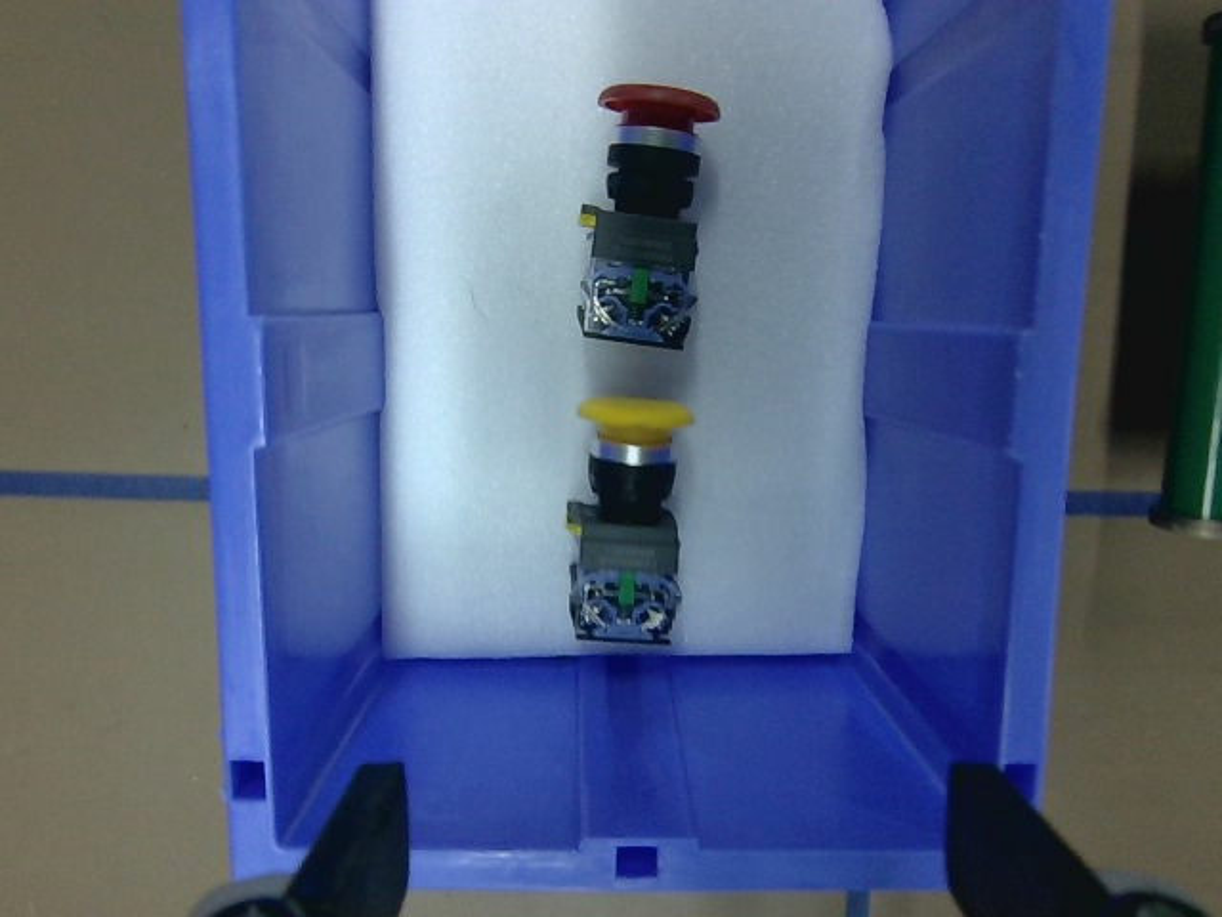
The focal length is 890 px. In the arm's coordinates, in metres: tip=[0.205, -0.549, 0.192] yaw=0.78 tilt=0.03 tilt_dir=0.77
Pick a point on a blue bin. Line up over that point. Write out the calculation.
Blue bin: pixel (308, 381)
Spot straight below the gripper: (644, 593)
Gap right in the picture ≈ -0.089 m
Gap up in the picture ≈ 0.072 m
Picture right, in the arm's axes = (cos(yaw), sin(yaw)) = (cos(0.78), sin(0.78)) = (0.711, 0.703)
Picture up, in the arm's axes = (-sin(yaw), cos(yaw)) = (-0.703, 0.711)
Move = gap right · picture right + gap up · picture up = -0.089 · (0.711, 0.703) + 0.072 · (-0.703, 0.711) = (-0.114, -0.011) m
Target = tip + move = (0.205, -0.549) + (-0.114, -0.011) = (0.091, -0.560) m
Distance to move = √((-0.114)² + (-0.011)²) = 0.115 m
Already lined up (within 0.02 m)? 0.115 ≥ 0.02, so no
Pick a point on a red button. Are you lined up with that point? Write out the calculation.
Red button: pixel (648, 241)
Spot straight below the gripper: (644, 593)
Gap right in the picture ≈ 0.002 m
Gap up in the picture ≈ 0.111 m
Picture right, in the arm's axes = (cos(yaw), sin(yaw)) = (cos(0.78), sin(0.78)) = (0.711, 0.703)
Picture up, in the arm's axes = (-sin(yaw), cos(yaw)) = (-0.703, 0.711)
Move = gap right · picture right + gap up · picture up = 0.002 · (0.711, 0.703) + 0.111 · (-0.703, 0.711) = (-0.077, 0.080) m
Target = tip + move = (0.205, -0.549) + (-0.077, 0.080) = (0.128, -0.469) m
Distance to move = √((-0.077)² + 0.080²) = 0.111 m
Lined up (within 0.02 m)? 0.111 ≥ 0.02, so no
